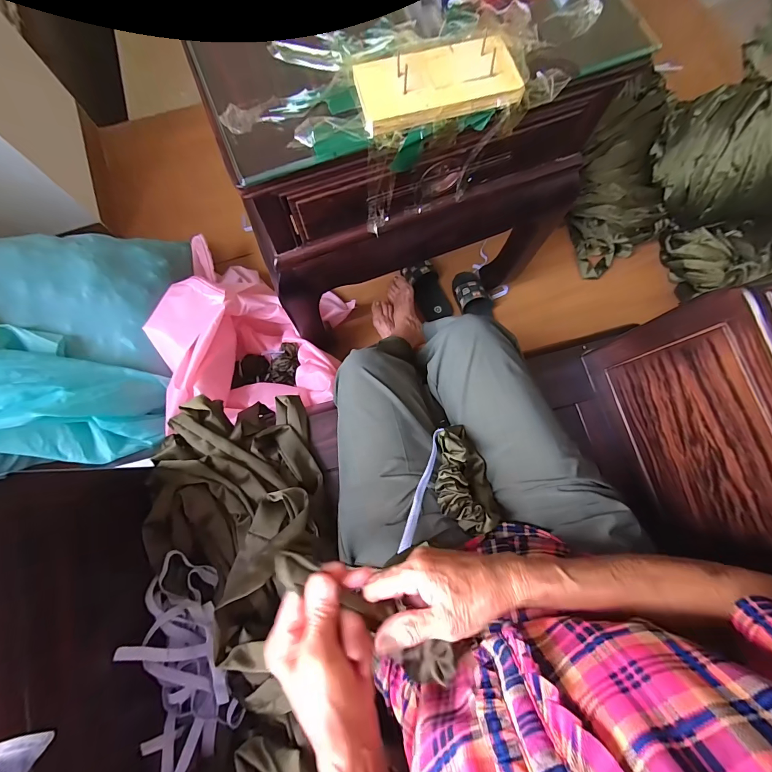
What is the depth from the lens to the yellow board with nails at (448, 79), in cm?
40.6
